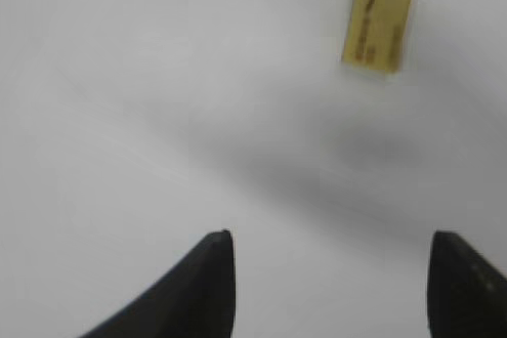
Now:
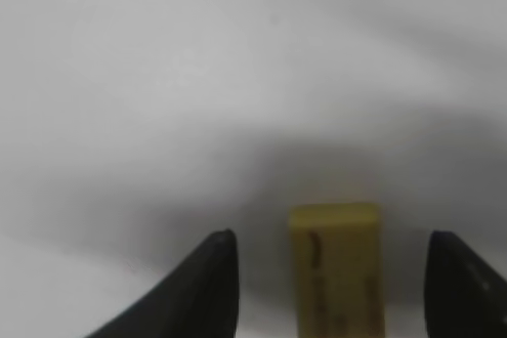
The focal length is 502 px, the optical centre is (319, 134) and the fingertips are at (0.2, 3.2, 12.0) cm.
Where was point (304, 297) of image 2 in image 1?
[354, 29]
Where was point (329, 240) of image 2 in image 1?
out of view
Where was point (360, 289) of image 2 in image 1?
[389, 33]
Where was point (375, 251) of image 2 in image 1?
[406, 10]
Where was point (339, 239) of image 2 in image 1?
out of view
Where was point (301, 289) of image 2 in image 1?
[354, 23]
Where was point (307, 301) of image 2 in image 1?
[355, 32]
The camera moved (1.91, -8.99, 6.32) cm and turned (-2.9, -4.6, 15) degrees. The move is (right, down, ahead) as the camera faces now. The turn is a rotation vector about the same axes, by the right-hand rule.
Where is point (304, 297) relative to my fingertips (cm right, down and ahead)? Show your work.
Same point in image 1: (354, 29)
Lens distortion: small
Without the rotation = (354, 29) rotated by (2.9, 4.6, -15) degrees = (363, -9)
Parallax in y = -9 - 297 = -306 px
Pixels from centre = -9 - 134 = -143 px
Depth = (focal length * move down - pixels from centre * move ahead) / parallax = (502 * (-8.99) - (-143) * 6.32) / (-306) = (-4512.98 - (-903.76)) / (-306) = -3609.22 / (-306) = 11.8 cm
Right of the camera = (x - centre x) * depth / focal length = (304 - 319) * 11.8 / 502 = -0.4 cm
Down from the camera = (y - centre y) * depth / focal length = (297 - 134) * 11.8 / 502 = 3.8 cm
Offset = (right, down, depth) - fingertips = (-0.4, 3.8, 11.8) - (0.2, 3.2, 12.0) = (-0.6, 0.6, -0.2) cm
Between the fingers? yes
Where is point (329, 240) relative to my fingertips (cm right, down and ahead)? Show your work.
Same point in image 1: out of view, so can't triangulate
Depth ≈ 11.5 cm
Right of the camera = (x - centre x) * depth / focal length = (329 - 319) * 11.5 / 502 = 0.2 cm
Down from the camera = (y - centre y) * depth / focal length = (240 - 134) * 11.5 / 502 = 2.4 cm
Offset = (right, down, depth) - fingertips = (0.2, 2.4, 11.5) - (0.2, 3.2, 12.0) = (0.0, -0.8, -0.5) cm
Between the fingers? yes
